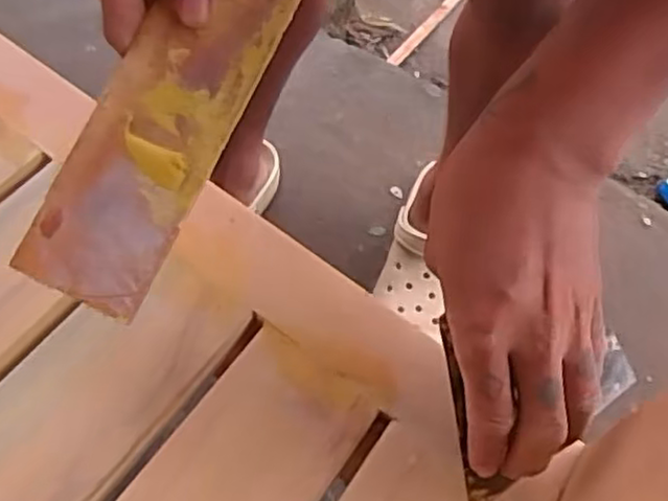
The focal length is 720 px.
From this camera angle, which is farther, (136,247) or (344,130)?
(344,130)

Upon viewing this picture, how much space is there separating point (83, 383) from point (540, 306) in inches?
8.77

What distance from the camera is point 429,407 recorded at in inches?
14.77

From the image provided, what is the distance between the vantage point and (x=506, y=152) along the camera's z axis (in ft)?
0.926

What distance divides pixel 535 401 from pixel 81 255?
0.198 meters

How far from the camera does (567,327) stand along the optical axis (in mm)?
297

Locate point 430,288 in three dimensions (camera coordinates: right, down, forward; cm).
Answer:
(10.6, 3.7, 80.7)

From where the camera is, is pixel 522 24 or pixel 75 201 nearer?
pixel 75 201

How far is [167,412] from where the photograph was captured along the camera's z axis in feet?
1.207

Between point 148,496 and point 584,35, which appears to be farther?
point 148,496

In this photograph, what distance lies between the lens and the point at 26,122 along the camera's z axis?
0.436 metres

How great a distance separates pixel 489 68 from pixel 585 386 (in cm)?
29.2

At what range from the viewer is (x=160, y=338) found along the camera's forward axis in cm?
38.0

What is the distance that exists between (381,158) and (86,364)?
24.47 inches

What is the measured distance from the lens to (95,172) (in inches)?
12.56

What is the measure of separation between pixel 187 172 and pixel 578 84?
16.8cm

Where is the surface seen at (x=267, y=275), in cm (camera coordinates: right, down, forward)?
(-3.7, 1.2, 39.9)

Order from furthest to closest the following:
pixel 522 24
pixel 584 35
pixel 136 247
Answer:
pixel 522 24
pixel 136 247
pixel 584 35

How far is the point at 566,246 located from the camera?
0.289m

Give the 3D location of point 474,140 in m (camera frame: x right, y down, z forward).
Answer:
(0.058, -0.046, 0.292)

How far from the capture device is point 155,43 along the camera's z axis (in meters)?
0.327

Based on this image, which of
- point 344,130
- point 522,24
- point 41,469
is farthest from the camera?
point 344,130

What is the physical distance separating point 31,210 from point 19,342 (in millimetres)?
76
